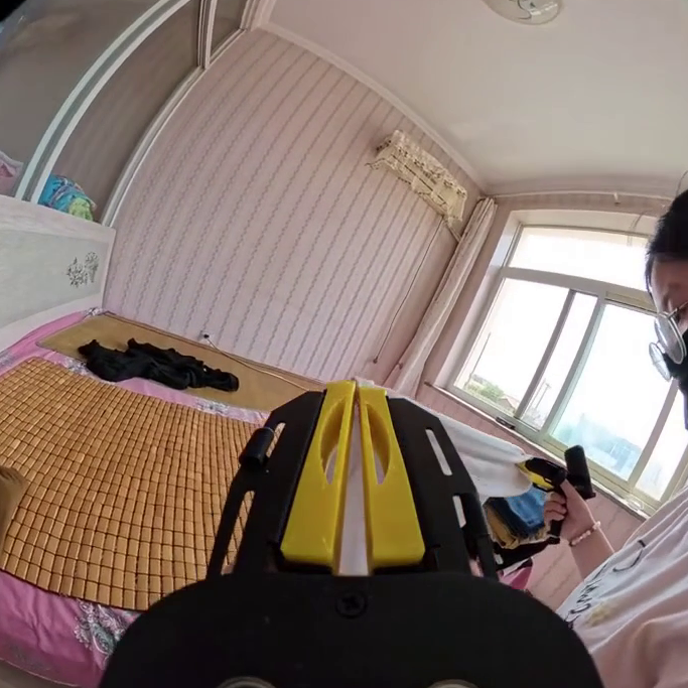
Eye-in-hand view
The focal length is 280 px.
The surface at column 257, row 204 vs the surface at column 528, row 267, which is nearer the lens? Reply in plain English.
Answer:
I'd say the surface at column 257, row 204.
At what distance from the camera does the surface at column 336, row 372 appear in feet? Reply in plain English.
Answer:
Roughly 7.9 ft from the viewpoint.
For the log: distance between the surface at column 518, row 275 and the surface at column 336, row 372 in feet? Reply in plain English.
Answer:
6.4 ft
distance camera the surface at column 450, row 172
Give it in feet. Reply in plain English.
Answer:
7.8 ft.
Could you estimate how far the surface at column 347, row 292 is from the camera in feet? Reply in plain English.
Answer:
About 7.6 ft.
